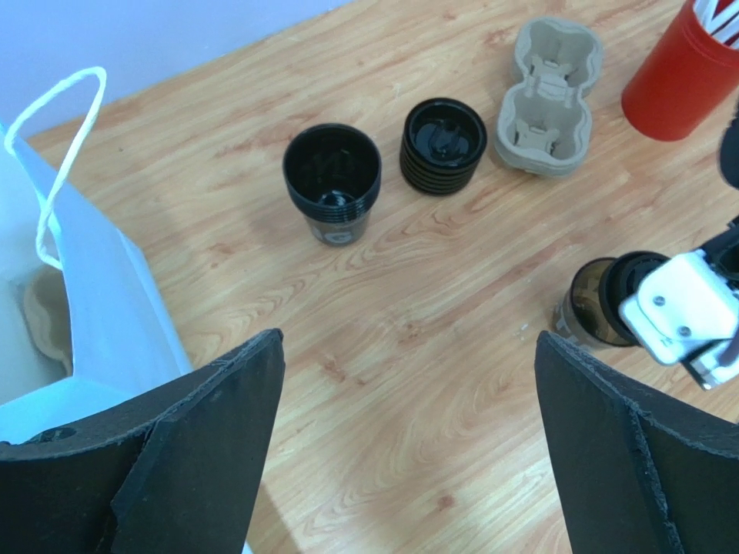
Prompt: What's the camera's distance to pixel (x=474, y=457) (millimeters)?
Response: 490 millimetres

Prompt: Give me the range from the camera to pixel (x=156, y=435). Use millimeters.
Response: 78 millimetres

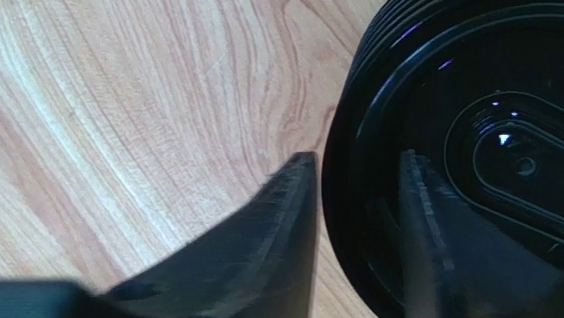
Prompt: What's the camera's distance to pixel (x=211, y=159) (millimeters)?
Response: 228 millimetres

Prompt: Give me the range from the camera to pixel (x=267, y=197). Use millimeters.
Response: 114 millimetres

